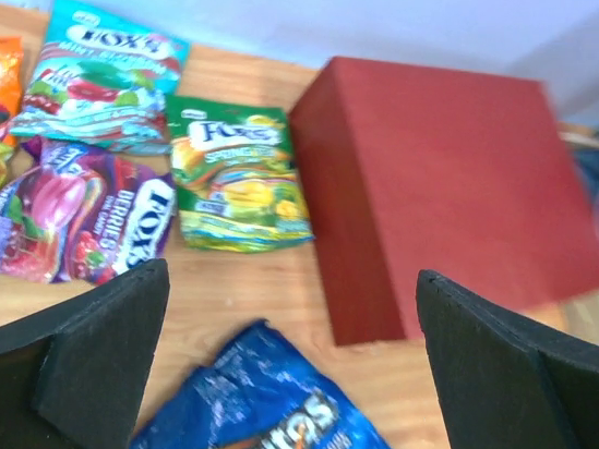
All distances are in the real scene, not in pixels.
The spot at 506,156 and the spot at 451,419 are 39.7 cm apart.
Along the optical axis, the spot at 334,40 lies beyond the teal packet near 100,75 by 13.1 cm.
The z-distance from the camera to the bag near 240,180 is 41.8 cm.
The real-world distance between the bag near 240,180 and the teal packet near 100,75 is approximately 16.1 cm.
The spot at 283,233 lies at a distance from the spot at 318,367 of about 13.7 cm.
